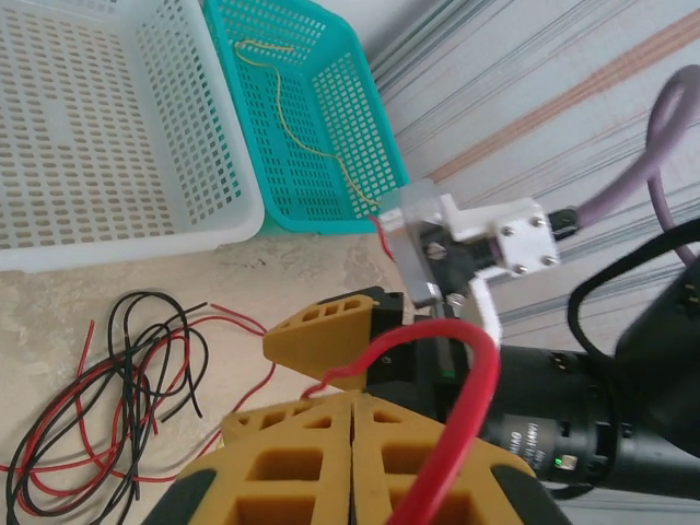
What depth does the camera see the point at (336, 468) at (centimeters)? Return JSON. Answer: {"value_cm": 6.3}
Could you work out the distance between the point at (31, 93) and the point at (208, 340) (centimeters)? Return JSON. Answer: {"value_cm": 29.5}
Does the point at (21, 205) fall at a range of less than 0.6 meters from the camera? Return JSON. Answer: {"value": true}
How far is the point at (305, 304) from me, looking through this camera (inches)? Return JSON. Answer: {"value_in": 21.7}
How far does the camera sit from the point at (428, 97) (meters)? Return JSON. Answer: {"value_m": 0.824}
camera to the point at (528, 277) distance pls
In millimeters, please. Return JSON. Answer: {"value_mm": 743}
